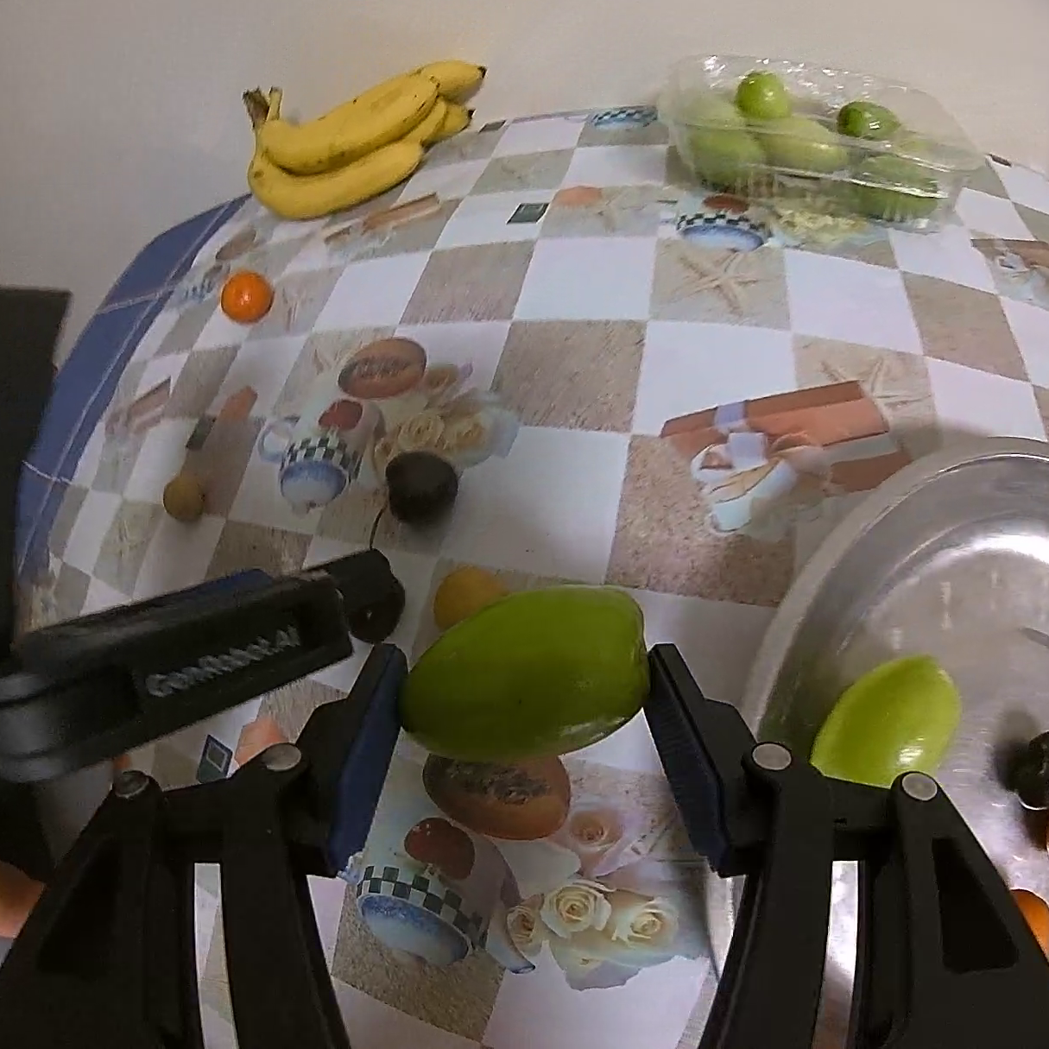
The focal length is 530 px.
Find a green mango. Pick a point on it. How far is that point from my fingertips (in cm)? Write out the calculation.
Where the fingertips would meet: pixel (524, 665), depth ≈ 12.9 cm
Green mango: pixel (527, 683), depth ≈ 9.7 cm
Forward = object depth - fingertip depth = 9.7 - 12.9 = -3.2 cm
Right of the fingertips ≈ 0.0 cm
Down from the fingertips ≈ -0.6 cm
Total distance = √(forward² + right² + down²) = √((-3.2)² + 0.0² + (-0.6)²) = 3.3 cm
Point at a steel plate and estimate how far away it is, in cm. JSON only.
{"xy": [955, 549], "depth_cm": 14.3}
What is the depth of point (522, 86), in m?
0.33
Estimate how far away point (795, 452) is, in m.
0.18
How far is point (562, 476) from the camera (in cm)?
20.4
